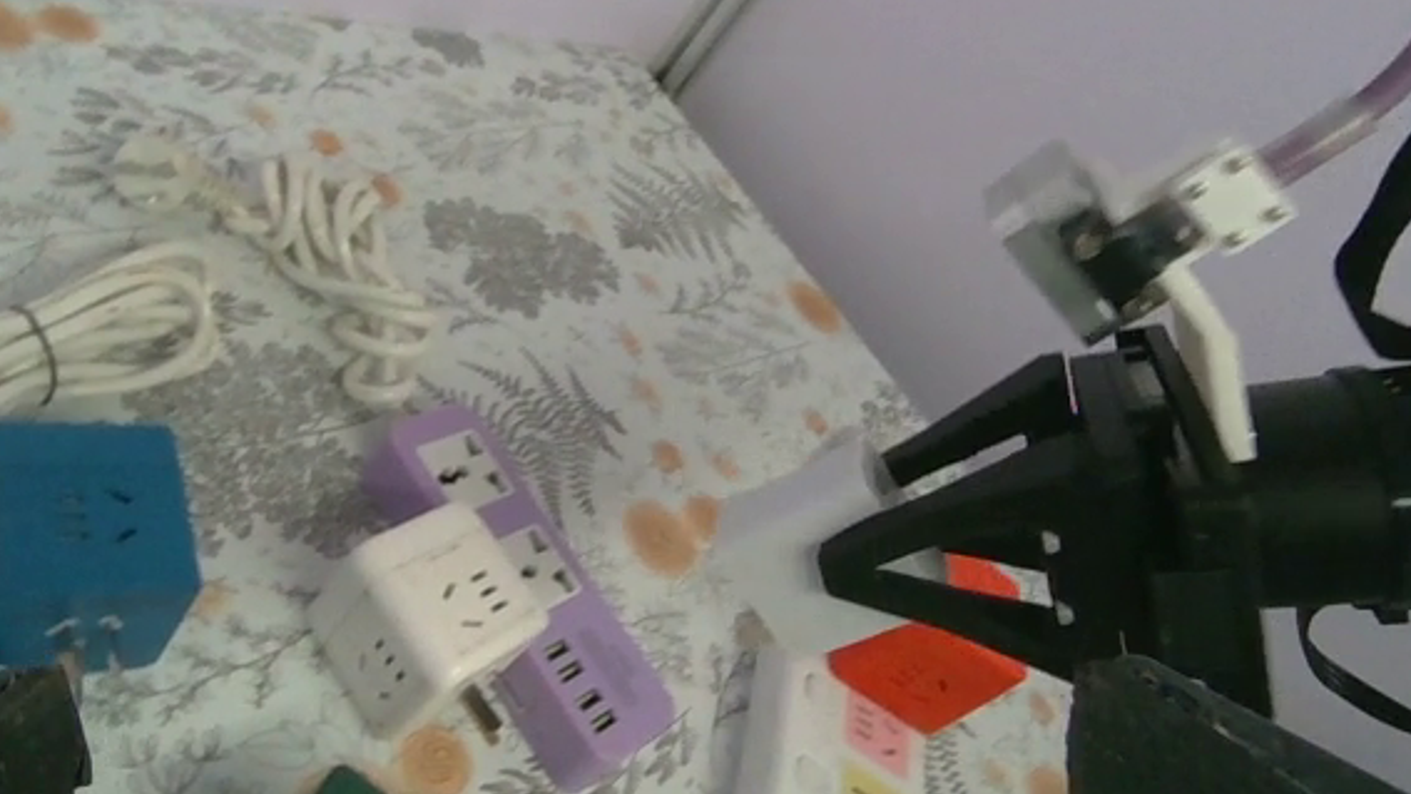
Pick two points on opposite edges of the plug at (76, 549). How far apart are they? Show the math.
Physical span ≈ 7.5 cm
Edges: (72, 424), (81, 667)
Span in the image = sqrt((81 - 72)^2 + (667 - 424)^2) = 243 px
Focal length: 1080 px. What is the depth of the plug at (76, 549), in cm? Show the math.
Depth = focal length * physical span / span in the image = 1080 * 7.5 / 243 = 33.3 cm
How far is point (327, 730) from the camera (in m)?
0.376
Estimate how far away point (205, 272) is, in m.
0.455
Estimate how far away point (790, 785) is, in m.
0.427
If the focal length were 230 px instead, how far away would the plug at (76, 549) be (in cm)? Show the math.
Depth = focal length * physical span / span in the image = 230 * 7.5 / 243 = 7.1 cm
